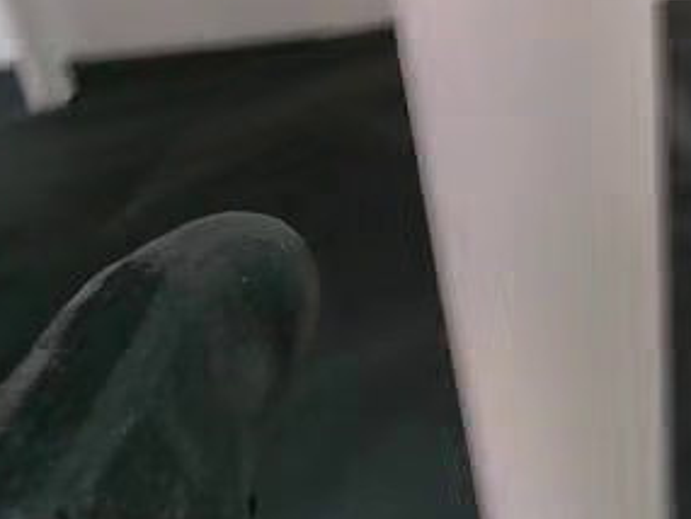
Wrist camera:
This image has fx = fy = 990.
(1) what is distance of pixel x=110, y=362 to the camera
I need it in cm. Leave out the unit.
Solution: 7.3
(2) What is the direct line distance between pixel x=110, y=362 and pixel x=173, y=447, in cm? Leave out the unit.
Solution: 0.7
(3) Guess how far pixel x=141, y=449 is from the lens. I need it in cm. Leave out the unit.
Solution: 7.0
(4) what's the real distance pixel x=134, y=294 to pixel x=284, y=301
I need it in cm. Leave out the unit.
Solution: 1.8
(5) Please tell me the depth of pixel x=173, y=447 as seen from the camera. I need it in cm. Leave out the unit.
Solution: 7.3
